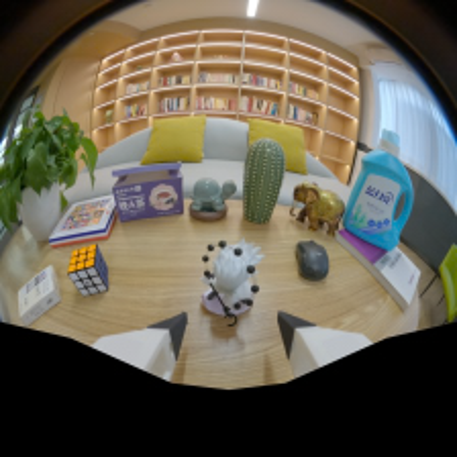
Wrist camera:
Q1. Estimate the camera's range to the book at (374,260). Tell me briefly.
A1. 27.0 cm or so.

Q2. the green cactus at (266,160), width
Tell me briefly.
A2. Probably around 7.3 cm.

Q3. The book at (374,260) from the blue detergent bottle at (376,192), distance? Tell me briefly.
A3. Close to 14.1 cm.

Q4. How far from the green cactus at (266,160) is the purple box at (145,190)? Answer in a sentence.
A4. It's about 25.4 cm.

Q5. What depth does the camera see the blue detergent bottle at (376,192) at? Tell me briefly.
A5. Looks like 27.0 cm.

